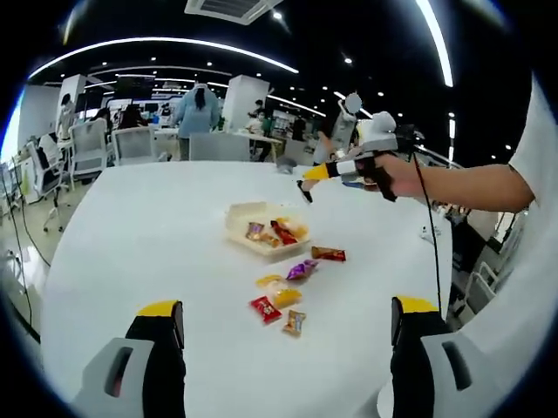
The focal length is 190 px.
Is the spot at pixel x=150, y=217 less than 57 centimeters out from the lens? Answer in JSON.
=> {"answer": true}
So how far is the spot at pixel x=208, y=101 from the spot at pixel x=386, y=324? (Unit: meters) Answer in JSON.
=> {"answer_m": 2.353}
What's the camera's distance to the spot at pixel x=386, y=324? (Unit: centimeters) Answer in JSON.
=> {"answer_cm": 25.6}
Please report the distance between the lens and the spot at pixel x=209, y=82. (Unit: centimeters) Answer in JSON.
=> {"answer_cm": 483.2}
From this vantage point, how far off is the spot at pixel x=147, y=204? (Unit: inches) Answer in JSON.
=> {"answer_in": 16.7}
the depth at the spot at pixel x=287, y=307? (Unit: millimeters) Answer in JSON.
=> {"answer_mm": 268}
